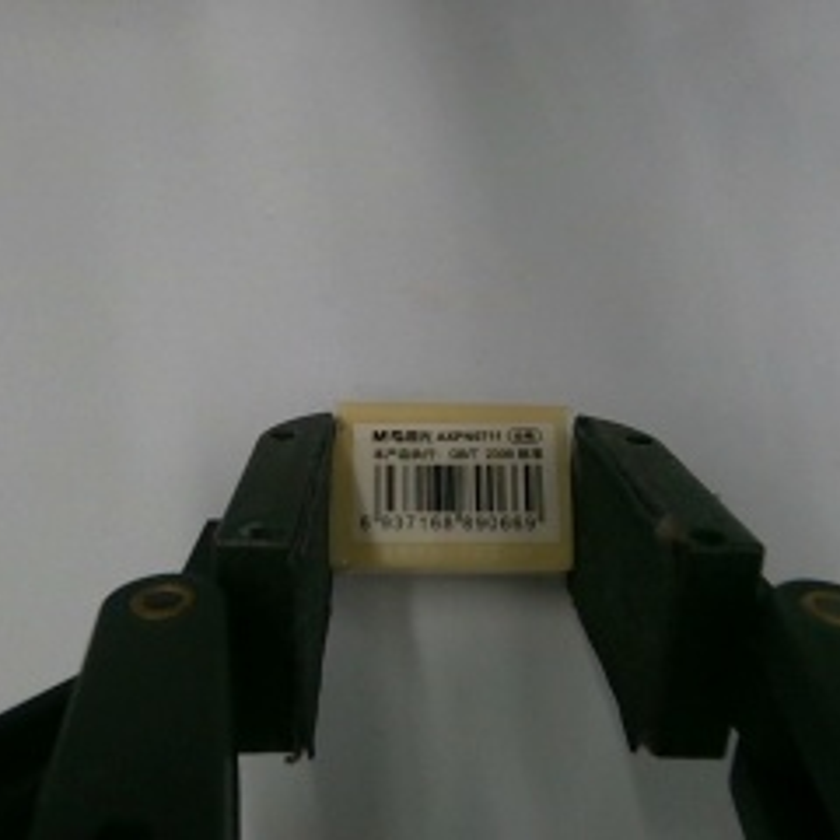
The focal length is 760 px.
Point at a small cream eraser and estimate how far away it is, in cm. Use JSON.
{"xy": [446, 470], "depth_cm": 10.4}
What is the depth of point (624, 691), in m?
0.080
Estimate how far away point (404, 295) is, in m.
0.124
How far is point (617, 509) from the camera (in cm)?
7.9
